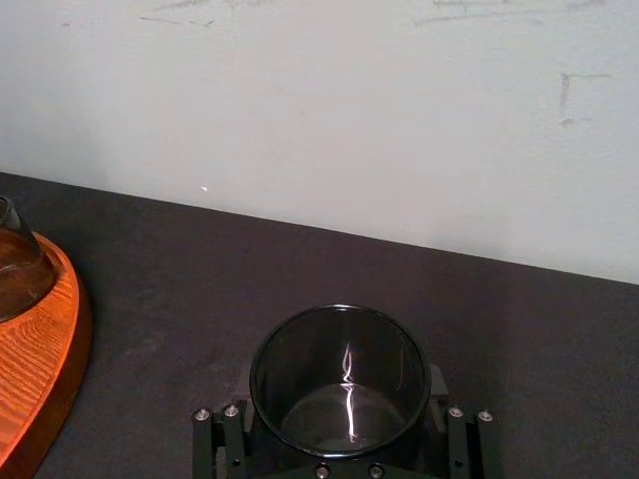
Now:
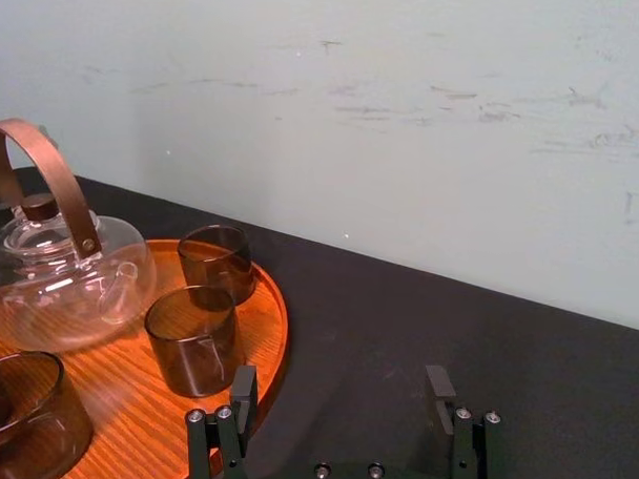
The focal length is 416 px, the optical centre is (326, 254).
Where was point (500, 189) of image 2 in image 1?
[383, 93]
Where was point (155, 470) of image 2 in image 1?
out of view
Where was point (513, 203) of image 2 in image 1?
[403, 112]
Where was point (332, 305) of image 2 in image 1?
[166, 293]
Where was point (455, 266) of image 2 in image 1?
[344, 214]
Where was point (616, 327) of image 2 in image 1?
[557, 275]
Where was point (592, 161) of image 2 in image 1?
[507, 27]
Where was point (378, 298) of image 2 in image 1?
[234, 275]
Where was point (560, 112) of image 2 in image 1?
out of view
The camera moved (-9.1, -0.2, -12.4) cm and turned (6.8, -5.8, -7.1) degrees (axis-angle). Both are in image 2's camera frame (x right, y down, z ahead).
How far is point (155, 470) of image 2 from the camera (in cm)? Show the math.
In image 1: out of view, so can't triangulate
Estimated depth: about 26.4 cm
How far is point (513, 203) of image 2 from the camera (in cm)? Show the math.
In image 1: (403, 112)
Lens distortion: small
Corrected for the turn = (403, 112) rotated by (-6.8, 5.8, 7.1) degrees = (458, 175)
Parallax in x = 458 - 513 = -55 px
Pixels from centre = 458 - 326 = 132 px
Depth = (focal length * move right - pixels from centre * move ahead) / parallax = (416 * (-9.1) - 132 * (-12.4)) / (-55) = (-3785.6 - (-1636.8)) / (-55) = -2148.8 / (-55) = 39.1 cm
